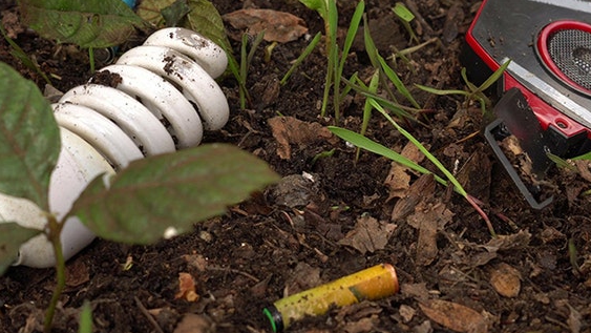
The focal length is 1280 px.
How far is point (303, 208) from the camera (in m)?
0.438
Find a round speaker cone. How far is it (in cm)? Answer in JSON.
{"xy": [590, 60], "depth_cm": 48.8}
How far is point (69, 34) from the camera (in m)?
0.454
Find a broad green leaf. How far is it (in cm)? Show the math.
Pixel: (171, 192)
Opposite edges: (79, 217), (266, 165)
Apparent size = sqrt((266 - 79)^2 + (217 - 165)^2) = 194 px
True size: about 5.5 cm
Depth = focal length * true size / apparent size = 1280 * 5.5 / 194 = 36.3 cm
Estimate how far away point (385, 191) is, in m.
0.448
